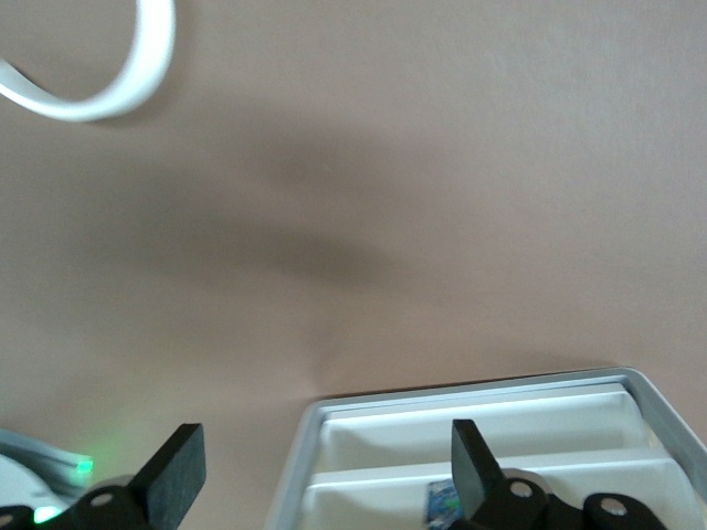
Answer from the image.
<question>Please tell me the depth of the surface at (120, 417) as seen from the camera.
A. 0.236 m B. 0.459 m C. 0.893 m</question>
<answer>B</answer>
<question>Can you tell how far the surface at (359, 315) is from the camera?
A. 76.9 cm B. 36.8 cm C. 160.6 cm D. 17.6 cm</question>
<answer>B</answer>
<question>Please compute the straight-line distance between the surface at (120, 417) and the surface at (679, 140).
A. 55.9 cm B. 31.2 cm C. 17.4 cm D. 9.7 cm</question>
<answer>A</answer>
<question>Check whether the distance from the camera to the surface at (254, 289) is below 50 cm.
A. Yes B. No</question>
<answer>A</answer>
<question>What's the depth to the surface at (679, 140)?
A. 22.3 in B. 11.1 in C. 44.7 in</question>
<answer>B</answer>
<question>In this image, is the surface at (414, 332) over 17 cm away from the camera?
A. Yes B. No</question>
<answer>A</answer>
